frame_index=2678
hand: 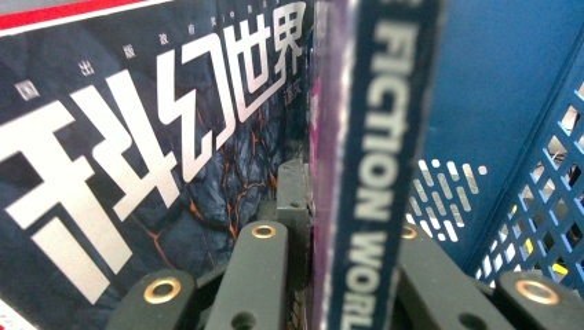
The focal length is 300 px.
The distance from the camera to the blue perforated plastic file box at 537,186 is 178 millimeters.
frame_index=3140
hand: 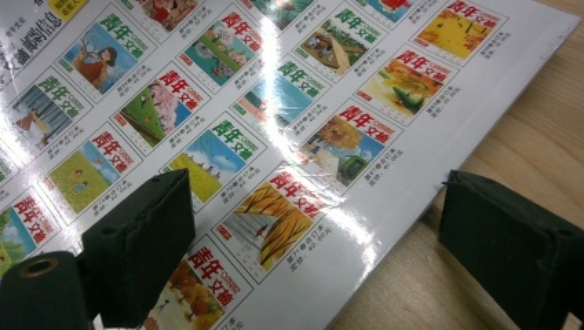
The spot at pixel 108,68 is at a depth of 138 millimeters.
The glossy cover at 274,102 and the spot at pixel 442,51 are 71 millimeters apart.
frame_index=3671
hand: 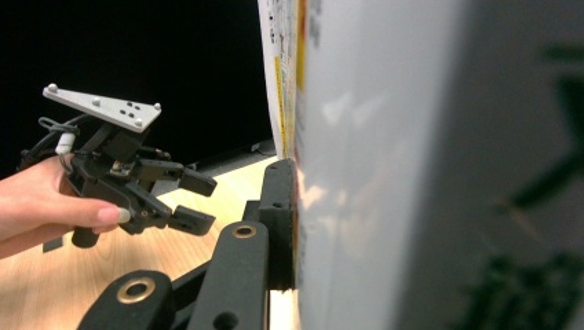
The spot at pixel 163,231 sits 392 millimeters from the camera.
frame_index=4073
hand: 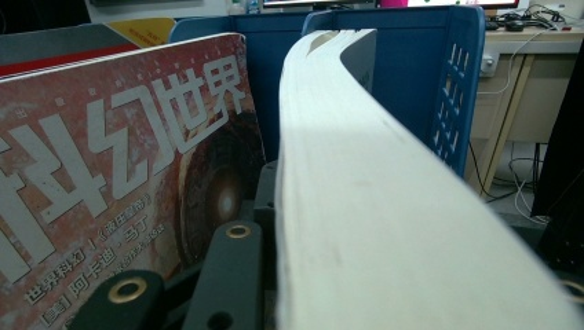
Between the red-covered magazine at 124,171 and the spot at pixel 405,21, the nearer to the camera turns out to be the red-covered magazine at 124,171.
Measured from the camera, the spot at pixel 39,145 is 97 millimeters away.
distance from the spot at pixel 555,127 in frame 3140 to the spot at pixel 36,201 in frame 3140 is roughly 204 millimeters
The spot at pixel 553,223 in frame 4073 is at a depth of 1046 millimeters.
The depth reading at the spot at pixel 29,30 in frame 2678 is 54 millimeters.
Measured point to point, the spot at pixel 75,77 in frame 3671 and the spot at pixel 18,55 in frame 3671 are 150 millimeters apart.
